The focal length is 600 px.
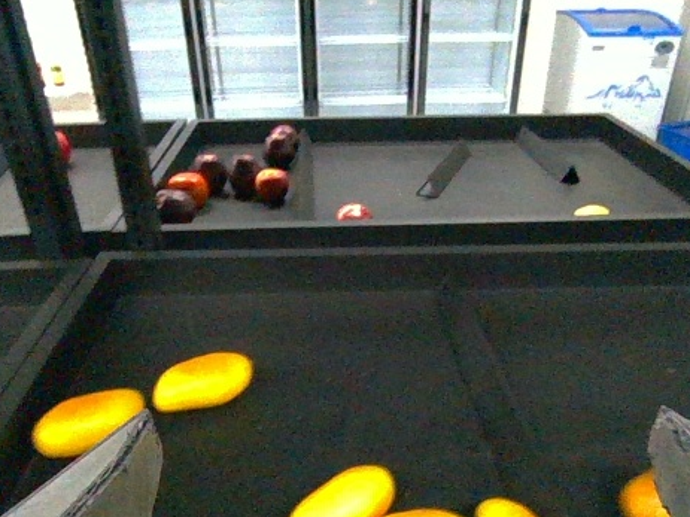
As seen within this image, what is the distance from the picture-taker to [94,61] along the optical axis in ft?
2.81

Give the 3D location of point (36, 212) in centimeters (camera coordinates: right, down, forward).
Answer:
(-46.4, -6.9, 89.2)

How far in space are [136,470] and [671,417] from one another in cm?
8.5

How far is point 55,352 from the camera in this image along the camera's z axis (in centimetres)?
72.6

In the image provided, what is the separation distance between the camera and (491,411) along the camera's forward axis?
2.217ft

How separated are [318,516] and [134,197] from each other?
24.50 inches

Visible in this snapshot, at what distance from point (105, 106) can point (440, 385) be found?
0.63m

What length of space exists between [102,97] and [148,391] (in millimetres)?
444

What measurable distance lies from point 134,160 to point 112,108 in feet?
0.27

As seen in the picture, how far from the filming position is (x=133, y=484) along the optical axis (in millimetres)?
87

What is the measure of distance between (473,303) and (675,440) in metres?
0.85

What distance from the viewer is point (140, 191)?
951mm

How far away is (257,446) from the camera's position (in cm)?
66.6

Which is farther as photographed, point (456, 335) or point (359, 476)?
point (456, 335)

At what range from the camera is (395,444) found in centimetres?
66.8

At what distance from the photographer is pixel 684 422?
0.09 metres

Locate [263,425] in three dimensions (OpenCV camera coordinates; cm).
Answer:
(-9.8, 19.9, 69.7)

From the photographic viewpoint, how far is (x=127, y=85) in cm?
88.3

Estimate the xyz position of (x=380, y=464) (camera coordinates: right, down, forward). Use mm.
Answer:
(39, 227, 641)
